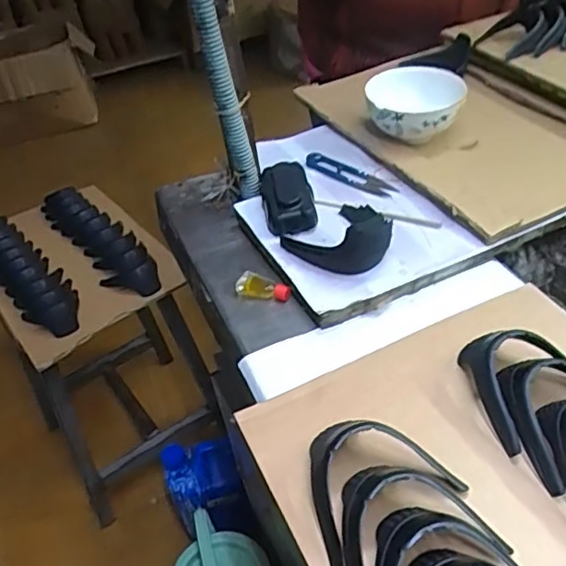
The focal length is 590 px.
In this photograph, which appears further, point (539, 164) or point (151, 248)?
point (151, 248)

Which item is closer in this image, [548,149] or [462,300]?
[462,300]

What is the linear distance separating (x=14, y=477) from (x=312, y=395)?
1230 millimetres

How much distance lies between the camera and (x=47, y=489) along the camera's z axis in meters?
1.395

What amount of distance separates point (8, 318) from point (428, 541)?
2.769 ft

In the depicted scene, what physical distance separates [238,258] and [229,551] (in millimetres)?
552

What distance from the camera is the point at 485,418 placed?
439 mm

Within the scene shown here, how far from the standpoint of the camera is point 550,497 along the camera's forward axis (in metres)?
0.389

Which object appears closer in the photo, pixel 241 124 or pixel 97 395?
pixel 241 124

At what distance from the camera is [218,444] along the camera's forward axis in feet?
3.427

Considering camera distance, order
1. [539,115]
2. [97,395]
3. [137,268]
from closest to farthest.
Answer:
[539,115]
[137,268]
[97,395]

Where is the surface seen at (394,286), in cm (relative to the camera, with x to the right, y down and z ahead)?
(10.2, 0.3, 54.2)

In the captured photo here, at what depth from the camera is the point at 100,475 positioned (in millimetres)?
1233

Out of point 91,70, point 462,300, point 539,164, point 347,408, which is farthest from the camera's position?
point 91,70

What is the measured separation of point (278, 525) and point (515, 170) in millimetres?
548

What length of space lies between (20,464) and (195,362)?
0.487 meters

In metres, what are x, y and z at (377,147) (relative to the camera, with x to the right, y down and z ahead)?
(0.111, -0.159, 0.693)

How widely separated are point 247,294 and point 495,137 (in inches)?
14.30

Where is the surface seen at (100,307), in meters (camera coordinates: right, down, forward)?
(-0.300, 0.040, 0.975)

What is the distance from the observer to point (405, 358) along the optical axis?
19.01 inches

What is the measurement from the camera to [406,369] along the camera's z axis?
18.63 inches

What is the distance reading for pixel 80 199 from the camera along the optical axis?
1177 millimetres

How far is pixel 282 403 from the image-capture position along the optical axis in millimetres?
464
